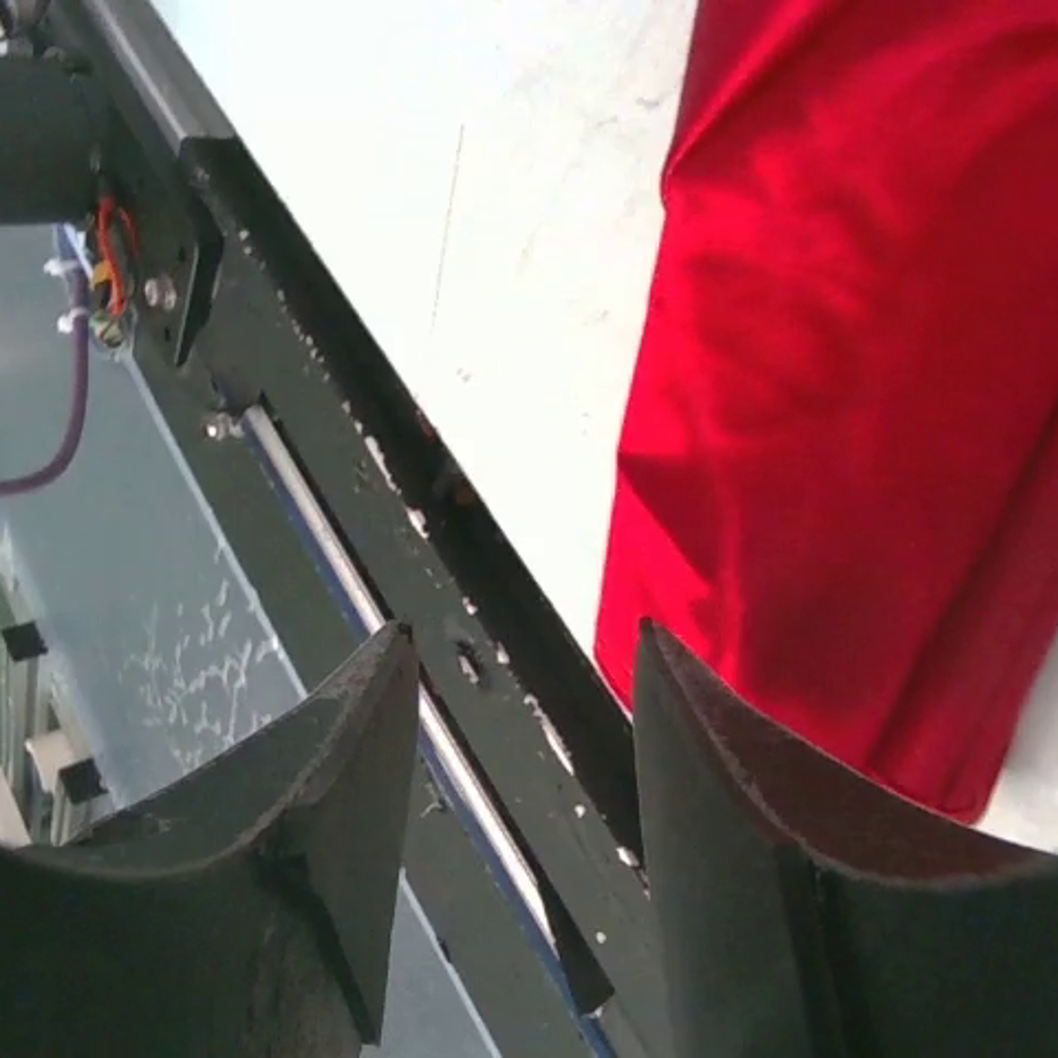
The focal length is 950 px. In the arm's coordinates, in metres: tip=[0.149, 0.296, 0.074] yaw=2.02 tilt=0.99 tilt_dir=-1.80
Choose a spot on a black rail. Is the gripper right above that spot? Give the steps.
Black rail: pixel (344, 406)
Going straight down, the gripper lands at: (708, 569)
Offset right in the image ~ -0.160 m
Offset up in the image ~ 0.003 m
Image right, in the arm's axes = (cos(yaw), sin(yaw)) = (cos(2.02), sin(2.02)) = (-0.434, 0.901)
Image up, in the arm's axes = (-sin(yaw), cos(yaw)) = (-0.901, -0.434)
Move = offset right * image right + offset up * image up = -0.160 * (-0.434, 0.901) + 0.003 * (-0.901, -0.434) = (0.067, -0.145) m
Target = tip + move = (0.149, 0.296) + (0.067, -0.145) = (0.216, 0.151) m
Distance to move = sqrt(0.067**2 + (-0.145)**2) = 0.160 m
Lined up (within 0.02 m)? 0.160 >= 0.02, so no
